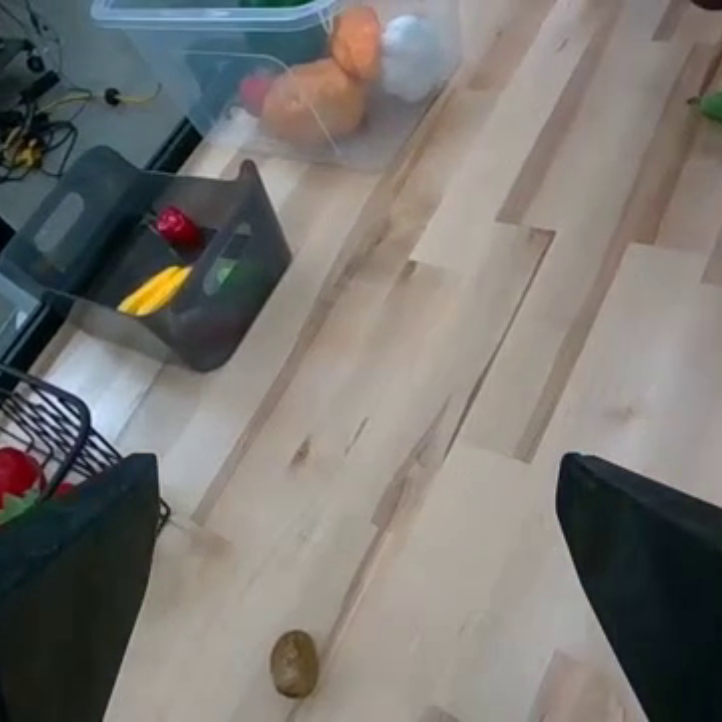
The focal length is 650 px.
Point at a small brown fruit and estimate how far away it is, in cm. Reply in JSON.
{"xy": [295, 662], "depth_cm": 32.2}
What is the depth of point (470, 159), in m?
0.476
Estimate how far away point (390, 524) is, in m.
0.356
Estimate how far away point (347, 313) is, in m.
0.444
